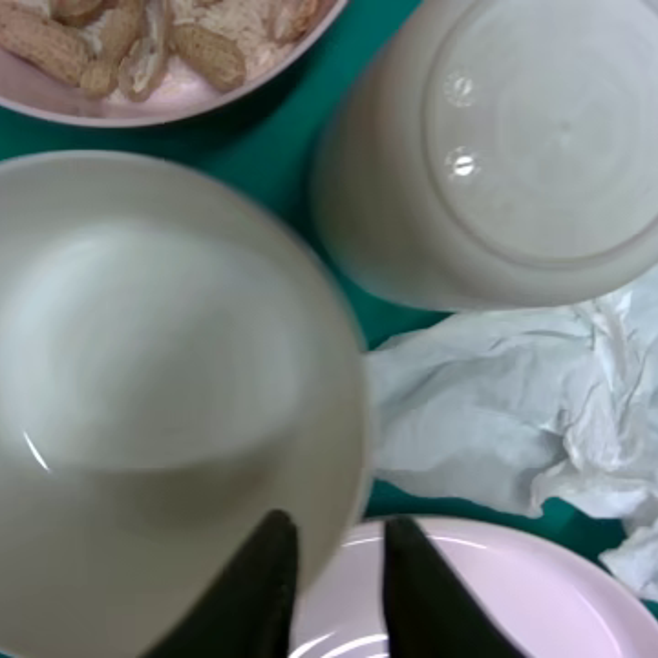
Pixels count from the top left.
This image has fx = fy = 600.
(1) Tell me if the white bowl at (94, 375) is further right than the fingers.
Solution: nope
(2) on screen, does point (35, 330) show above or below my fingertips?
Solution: Point (35, 330) appears above the fingertips in the photo.
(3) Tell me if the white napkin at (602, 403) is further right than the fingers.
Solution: yep
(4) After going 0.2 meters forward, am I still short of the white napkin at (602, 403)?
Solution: nope
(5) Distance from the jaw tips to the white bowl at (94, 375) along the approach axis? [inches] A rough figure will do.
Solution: The white bowl at (94, 375) is 3 inches ahead.
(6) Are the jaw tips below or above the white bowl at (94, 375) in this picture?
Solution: The jaw tips appear below the white bowl at (94, 375) in the picture.
